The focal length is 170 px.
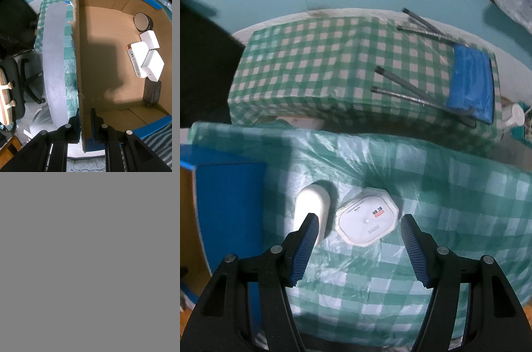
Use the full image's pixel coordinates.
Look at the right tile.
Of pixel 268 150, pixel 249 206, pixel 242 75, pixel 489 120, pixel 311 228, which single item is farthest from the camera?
pixel 242 75

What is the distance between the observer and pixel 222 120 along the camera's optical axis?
0.703 m

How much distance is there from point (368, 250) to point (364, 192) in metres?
0.078

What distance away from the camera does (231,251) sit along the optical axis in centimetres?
13.5

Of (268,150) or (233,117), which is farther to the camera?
(233,117)

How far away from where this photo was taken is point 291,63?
20.41 inches

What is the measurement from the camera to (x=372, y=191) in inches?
6.63

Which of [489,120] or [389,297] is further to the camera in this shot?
[489,120]

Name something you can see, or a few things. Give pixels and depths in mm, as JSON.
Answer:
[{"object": "green checked tablecloth", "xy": [461, 206], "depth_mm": 176}]

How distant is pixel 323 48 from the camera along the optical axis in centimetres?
49.7

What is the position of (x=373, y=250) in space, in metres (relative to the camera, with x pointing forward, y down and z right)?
(0.192, 0.092, 0.021)

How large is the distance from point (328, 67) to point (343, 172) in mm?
502

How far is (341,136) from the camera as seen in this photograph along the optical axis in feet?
0.597

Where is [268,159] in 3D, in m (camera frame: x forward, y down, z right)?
(0.194, -0.021, -0.112)

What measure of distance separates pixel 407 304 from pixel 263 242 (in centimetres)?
24.2

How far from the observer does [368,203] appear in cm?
16.7

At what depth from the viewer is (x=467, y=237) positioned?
0.179 meters

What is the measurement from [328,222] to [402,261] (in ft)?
0.350
